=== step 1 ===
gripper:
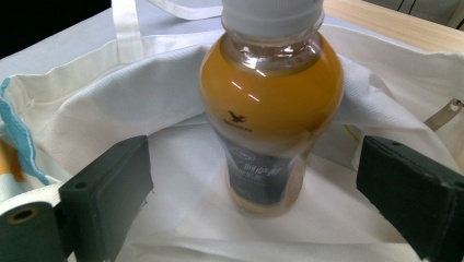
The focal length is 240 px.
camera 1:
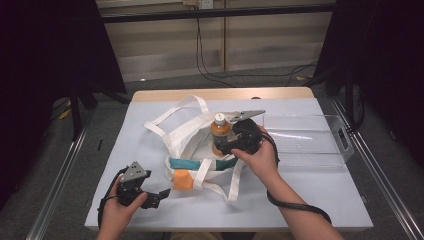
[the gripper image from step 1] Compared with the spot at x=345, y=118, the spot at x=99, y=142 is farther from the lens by 42 millimeters.
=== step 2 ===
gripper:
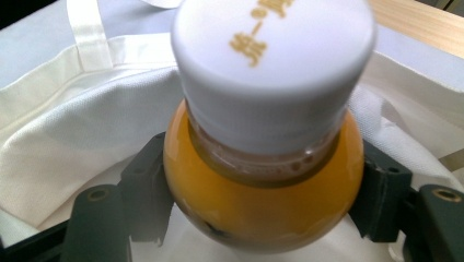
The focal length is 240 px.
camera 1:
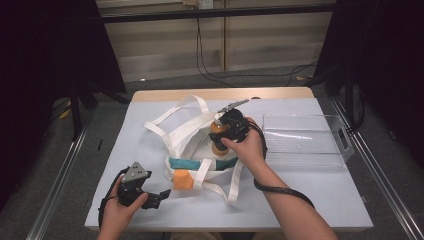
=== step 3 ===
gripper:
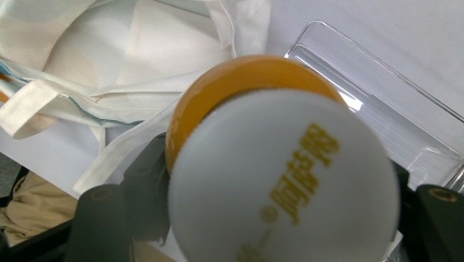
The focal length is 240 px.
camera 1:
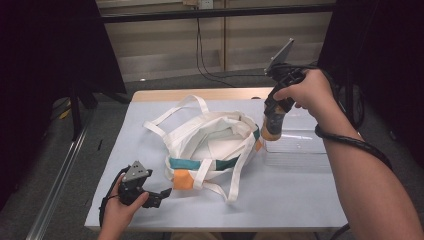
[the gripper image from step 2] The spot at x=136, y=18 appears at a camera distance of 296 millimeters.
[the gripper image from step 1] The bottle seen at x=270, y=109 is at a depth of 79 millimeters.
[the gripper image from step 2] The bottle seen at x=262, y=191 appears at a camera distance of 62 millimeters.
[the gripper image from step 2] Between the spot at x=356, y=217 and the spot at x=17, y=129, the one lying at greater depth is the spot at x=17, y=129.
